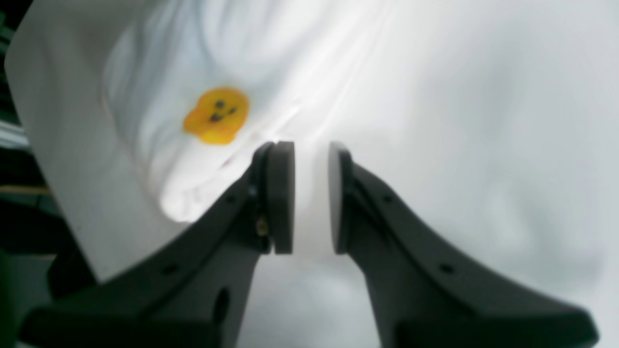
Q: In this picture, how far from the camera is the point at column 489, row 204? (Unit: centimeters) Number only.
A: 12.5
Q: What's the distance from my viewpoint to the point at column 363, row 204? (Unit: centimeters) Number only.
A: 8.2
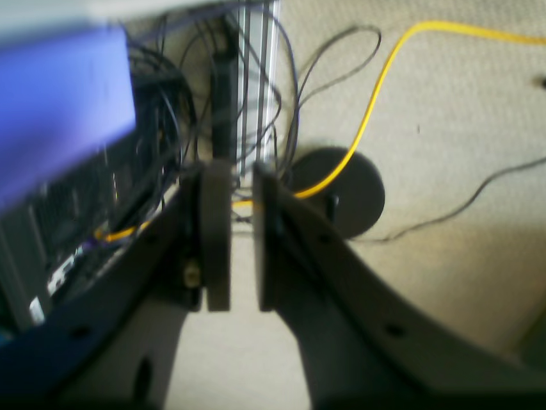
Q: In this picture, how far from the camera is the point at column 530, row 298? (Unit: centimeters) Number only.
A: 80.0
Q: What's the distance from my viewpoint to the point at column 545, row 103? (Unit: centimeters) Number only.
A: 60.3
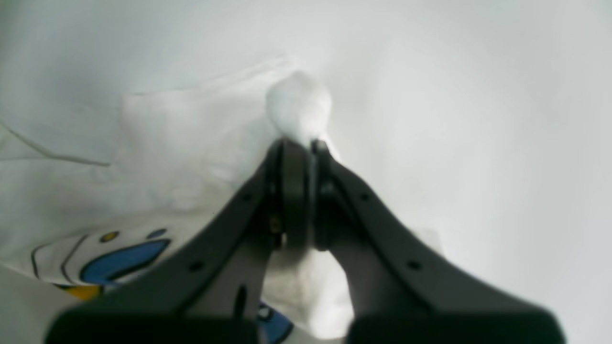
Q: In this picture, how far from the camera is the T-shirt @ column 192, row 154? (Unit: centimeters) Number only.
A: 22.7
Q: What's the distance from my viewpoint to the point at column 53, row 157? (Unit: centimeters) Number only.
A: 22.7
